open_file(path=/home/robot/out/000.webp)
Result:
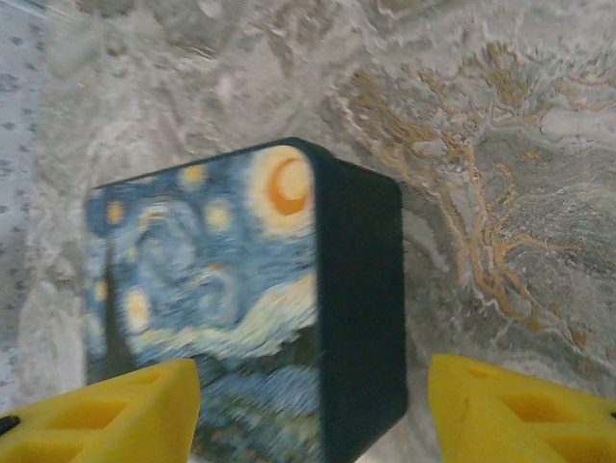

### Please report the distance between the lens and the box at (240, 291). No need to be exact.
around 15 cm

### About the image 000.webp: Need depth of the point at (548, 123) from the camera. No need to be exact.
around 15 cm

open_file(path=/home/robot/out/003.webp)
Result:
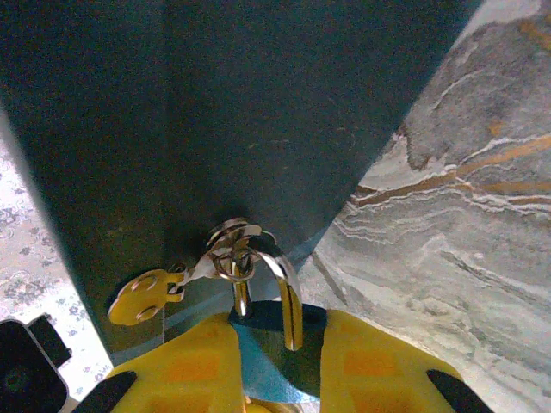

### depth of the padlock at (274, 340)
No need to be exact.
around 9 cm

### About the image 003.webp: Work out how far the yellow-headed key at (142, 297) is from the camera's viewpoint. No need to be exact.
around 8 cm

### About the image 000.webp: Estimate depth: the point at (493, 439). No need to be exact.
around 6 cm

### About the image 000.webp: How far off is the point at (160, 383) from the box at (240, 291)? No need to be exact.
around 7 cm

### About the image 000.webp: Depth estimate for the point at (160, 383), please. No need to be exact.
around 8 cm

